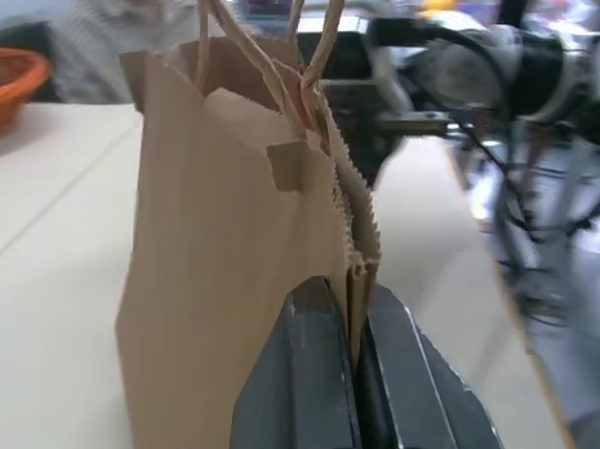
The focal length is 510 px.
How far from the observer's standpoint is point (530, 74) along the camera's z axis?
0.36 m

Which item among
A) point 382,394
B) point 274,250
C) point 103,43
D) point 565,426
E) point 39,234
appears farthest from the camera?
point 103,43

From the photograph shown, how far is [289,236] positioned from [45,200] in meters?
0.46

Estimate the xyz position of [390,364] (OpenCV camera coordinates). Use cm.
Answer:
(1.2, 1.8, 6.6)

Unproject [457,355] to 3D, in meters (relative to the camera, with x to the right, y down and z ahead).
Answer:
(0.100, 0.084, 0.322)

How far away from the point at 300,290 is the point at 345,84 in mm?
226

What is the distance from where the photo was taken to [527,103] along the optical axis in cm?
36.8

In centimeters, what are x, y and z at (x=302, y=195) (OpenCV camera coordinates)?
(0.0, -0.6, 9.8)

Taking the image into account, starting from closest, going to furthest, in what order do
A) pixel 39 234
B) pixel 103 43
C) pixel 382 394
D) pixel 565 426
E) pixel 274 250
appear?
pixel 382 394 → pixel 274 250 → pixel 565 426 → pixel 39 234 → pixel 103 43

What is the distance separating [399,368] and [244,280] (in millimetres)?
61

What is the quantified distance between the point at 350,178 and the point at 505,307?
1.030ft

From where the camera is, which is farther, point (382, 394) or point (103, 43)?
point (103, 43)

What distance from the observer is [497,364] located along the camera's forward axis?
0.32 metres

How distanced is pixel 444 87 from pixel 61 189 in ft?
1.25

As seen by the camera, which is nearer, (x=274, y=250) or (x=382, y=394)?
(x=382, y=394)

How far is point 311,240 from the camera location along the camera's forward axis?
0.09 meters

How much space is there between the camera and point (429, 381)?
6.5 centimetres

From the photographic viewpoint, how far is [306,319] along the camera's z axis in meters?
0.07

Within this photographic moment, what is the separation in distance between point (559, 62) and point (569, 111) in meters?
0.04

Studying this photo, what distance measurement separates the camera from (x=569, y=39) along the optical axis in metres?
0.37

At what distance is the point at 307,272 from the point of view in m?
0.09

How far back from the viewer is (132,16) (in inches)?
35.88

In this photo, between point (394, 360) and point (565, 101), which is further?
point (565, 101)
